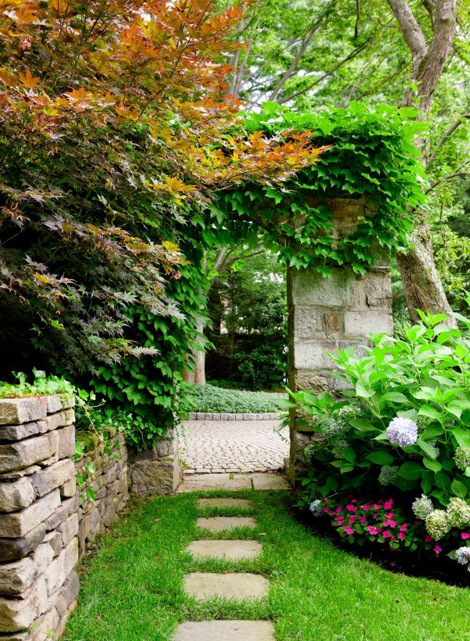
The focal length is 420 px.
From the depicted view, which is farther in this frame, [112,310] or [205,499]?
[205,499]

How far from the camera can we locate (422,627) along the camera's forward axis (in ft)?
5.84

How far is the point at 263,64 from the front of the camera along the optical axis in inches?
342

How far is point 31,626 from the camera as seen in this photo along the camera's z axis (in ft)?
4.76

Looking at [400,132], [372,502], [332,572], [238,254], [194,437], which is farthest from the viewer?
[238,254]

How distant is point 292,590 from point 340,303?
220 cm

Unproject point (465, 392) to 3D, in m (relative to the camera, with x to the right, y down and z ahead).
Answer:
(1.37, 0.43, 2.49)

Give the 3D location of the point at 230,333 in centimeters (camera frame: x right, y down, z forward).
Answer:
(-12, 35, 1145)

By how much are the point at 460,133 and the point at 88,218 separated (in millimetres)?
6882

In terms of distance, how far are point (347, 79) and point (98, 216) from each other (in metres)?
8.74

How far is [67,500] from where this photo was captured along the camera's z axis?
1.91m

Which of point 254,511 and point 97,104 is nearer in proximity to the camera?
point 97,104

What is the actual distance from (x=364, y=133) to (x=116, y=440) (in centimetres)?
301

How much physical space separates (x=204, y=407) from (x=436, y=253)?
16.5ft

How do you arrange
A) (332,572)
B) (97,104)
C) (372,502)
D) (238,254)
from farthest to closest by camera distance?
(238,254) > (372,502) > (332,572) > (97,104)

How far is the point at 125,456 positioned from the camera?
133 inches

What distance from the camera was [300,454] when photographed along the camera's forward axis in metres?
3.44

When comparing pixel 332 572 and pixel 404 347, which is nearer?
pixel 332 572

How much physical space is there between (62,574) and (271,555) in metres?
1.15

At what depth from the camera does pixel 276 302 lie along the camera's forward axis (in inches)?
443

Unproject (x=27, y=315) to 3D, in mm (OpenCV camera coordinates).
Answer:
(-1177, -30, 2387)

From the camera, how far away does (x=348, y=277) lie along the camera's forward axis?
3.59 metres

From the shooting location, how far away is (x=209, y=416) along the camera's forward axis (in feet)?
26.8
